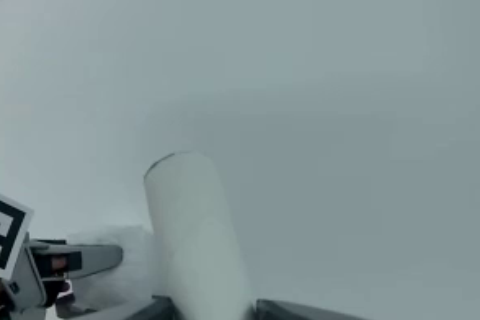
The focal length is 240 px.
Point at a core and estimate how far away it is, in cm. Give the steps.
Location: (188, 247)
Edge pixels: (155, 262), (237, 239)
Span in pixels = √((237 - 155)² + (262 - 239)²) = 85 px
Physical span ≈ 4.2 cm
Distance = focal length · physical span / span in pixels = 240 · 4.2 / 85 = 11.9 cm
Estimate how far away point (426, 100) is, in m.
0.259
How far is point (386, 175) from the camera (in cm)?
26.4
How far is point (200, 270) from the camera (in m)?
0.109
